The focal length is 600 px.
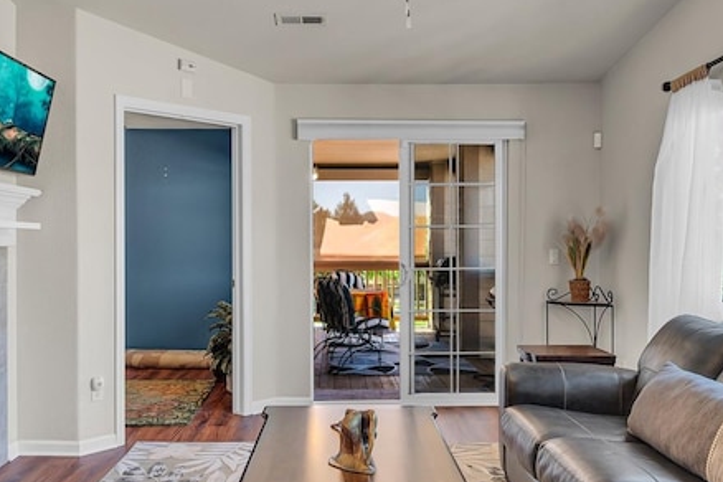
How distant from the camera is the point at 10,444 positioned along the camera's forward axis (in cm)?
345

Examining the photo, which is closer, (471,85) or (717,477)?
(717,477)

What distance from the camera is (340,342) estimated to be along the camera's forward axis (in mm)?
7103

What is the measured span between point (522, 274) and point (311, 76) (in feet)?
7.50

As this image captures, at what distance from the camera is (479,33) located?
13.0 feet

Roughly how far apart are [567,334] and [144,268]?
4163mm

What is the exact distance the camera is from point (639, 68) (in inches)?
165

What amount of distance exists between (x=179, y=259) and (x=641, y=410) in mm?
4797

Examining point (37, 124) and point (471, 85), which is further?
point (471, 85)

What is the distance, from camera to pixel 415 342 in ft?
15.9

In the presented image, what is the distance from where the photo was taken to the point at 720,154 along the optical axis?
3.21 meters

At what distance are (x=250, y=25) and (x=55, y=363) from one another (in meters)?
2.41

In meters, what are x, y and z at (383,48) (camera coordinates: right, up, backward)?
(0.15, 1.31, -4.14)

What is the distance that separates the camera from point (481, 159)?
16.1 ft

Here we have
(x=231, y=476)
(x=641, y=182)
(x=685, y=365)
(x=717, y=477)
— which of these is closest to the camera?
(x=717, y=477)

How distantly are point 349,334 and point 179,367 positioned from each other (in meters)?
1.77

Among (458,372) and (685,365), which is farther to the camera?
(458,372)

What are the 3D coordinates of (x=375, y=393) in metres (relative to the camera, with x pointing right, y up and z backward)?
(0.11, -1.33, -5.19)

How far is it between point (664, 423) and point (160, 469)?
2532 mm

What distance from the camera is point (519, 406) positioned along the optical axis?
2.98 metres

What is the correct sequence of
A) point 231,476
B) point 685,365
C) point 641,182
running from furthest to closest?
point 641,182 → point 231,476 → point 685,365

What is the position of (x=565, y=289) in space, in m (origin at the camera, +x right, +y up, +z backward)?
(1.62, -0.39, -4.87)

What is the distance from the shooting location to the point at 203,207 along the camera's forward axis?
20.4ft
